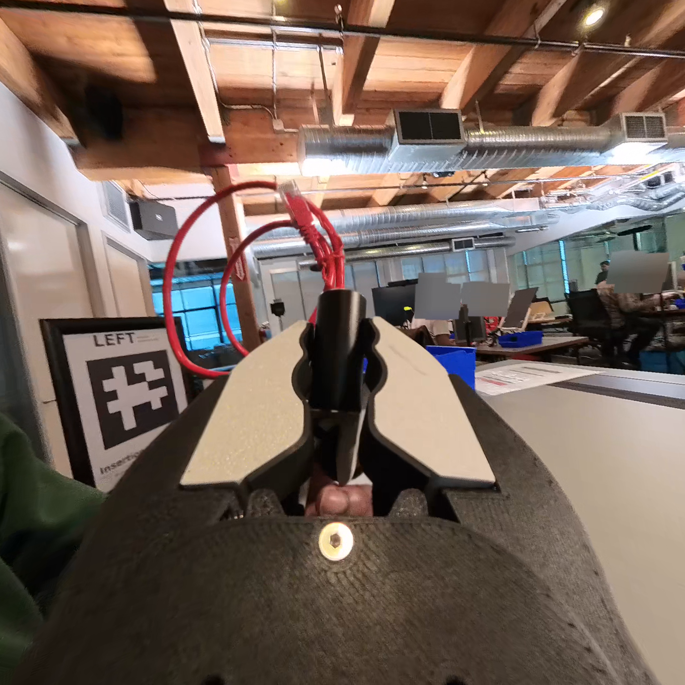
Looking at this photo, what's the depth of the switch at column 337, row 355? Answer: Roughly 4.8 inches.
Estimate, in the real 3D scene, the distance from the framed marker sign at column 126, row 389 to the paper sheet at column 526, row 374. Answer: Roughly 35.0 inches.
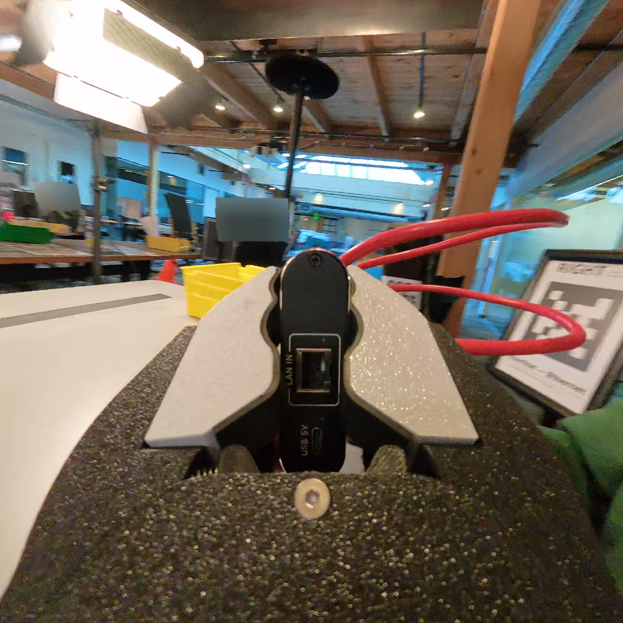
Looking at this photo, what's the depth of the wooden post at column 491, row 130? Answer: Roughly 58.6 inches.
Estimate, in the real 3D scene, the distance from the yellow bin at column 216, row 285 to the wooden post at column 491, row 130. Answer: Roughly 66.5 inches.
